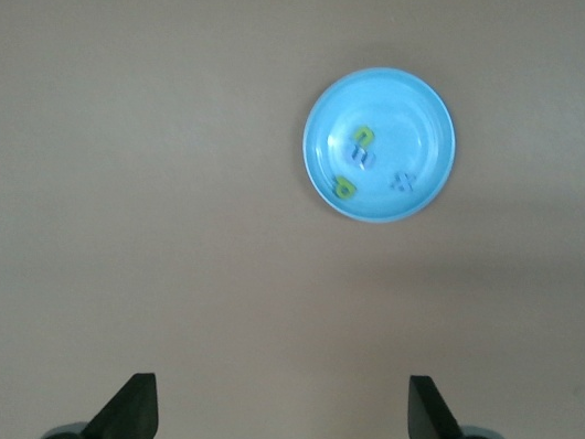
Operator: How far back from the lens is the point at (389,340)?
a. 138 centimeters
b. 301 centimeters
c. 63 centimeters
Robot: c. 63 centimeters
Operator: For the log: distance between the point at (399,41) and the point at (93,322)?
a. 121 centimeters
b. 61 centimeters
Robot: b. 61 centimeters
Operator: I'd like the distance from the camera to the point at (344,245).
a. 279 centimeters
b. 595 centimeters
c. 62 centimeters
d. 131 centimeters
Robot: c. 62 centimeters
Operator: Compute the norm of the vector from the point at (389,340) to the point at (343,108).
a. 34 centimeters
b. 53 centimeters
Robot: a. 34 centimeters
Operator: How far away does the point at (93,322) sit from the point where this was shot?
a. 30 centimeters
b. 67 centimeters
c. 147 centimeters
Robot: b. 67 centimeters
